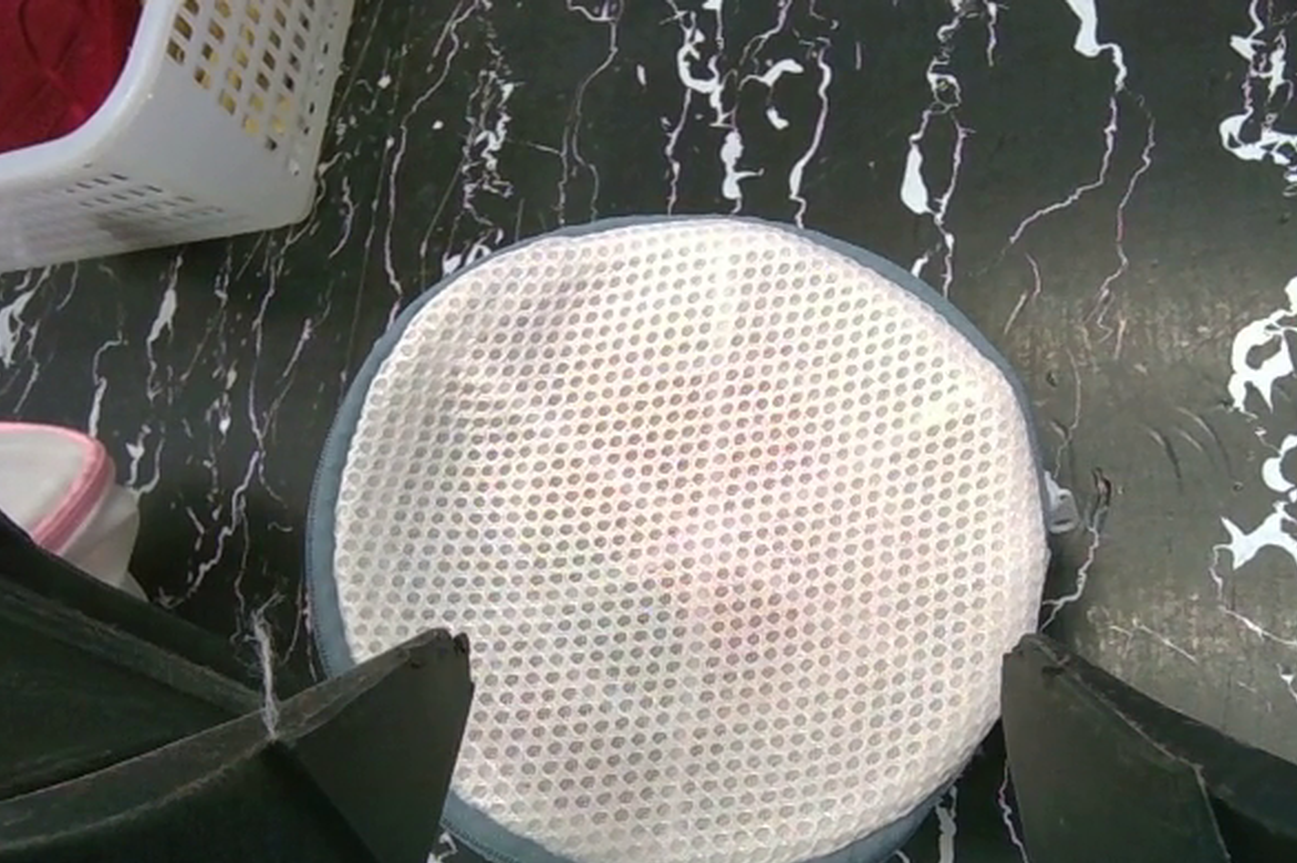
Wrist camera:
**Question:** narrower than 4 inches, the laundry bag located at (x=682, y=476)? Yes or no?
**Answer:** no

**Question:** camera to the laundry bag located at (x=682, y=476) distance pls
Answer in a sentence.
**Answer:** The estimated depth of the laundry bag located at (x=682, y=476) from the camera is 21 centimetres.

